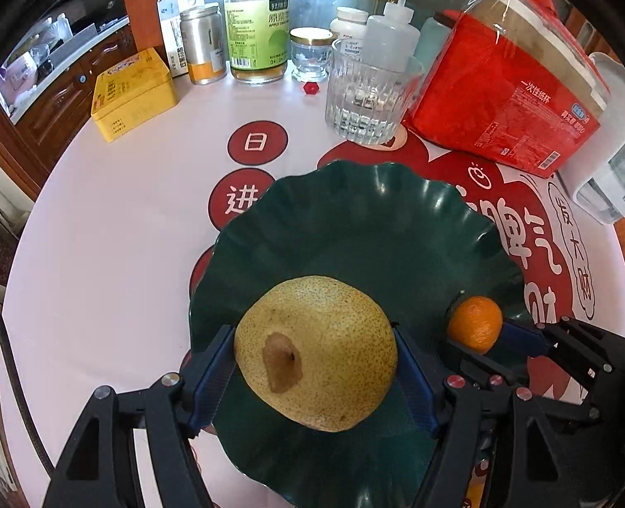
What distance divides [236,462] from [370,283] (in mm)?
134

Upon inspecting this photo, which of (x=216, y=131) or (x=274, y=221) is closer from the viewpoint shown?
(x=274, y=221)

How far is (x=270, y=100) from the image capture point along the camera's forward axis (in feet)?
0.802

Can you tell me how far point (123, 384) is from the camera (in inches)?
4.84

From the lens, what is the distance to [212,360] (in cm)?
8.6

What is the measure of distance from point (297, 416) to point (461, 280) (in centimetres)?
15.1

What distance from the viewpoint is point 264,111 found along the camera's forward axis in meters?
0.235

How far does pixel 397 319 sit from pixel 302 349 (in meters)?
0.090

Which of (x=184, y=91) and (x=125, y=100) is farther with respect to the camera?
(x=184, y=91)

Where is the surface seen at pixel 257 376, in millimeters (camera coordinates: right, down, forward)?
(-22, 48, 91)

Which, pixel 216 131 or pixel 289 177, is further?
pixel 216 131

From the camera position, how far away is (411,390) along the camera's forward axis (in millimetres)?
80

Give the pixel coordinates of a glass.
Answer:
(370, 99)

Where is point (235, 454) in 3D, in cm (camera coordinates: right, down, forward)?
(-3.9, 10.1, 9.6)

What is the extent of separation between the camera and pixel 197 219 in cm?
17.8

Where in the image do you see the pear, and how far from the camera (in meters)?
[316,352], 0.084 meters

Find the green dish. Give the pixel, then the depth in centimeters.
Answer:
(353, 232), 17.2 centimeters

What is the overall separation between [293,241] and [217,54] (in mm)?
270

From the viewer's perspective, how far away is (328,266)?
16.2 centimetres

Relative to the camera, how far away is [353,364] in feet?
0.270
